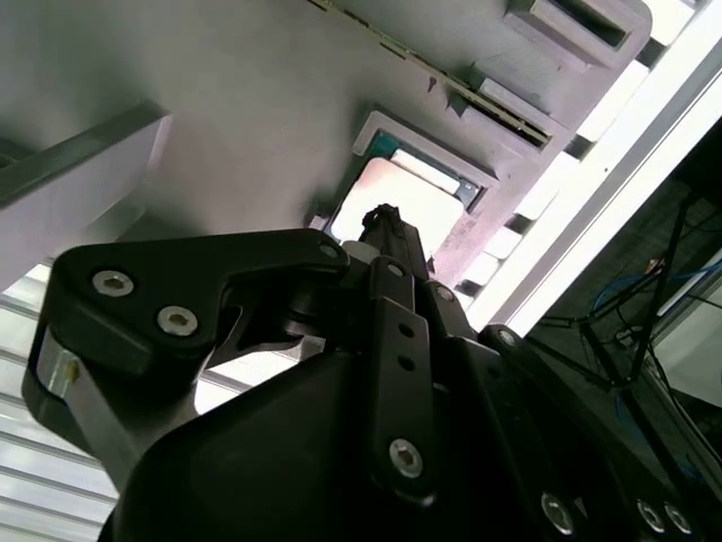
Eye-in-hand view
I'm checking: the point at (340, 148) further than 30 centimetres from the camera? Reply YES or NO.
NO.
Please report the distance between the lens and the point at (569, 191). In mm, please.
I'd say 193 millimetres.
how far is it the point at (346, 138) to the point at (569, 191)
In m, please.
0.099 metres
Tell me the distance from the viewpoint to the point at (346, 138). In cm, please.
The camera is 17.8 centimetres from the point at (346, 138).
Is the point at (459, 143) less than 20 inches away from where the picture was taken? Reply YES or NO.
YES.
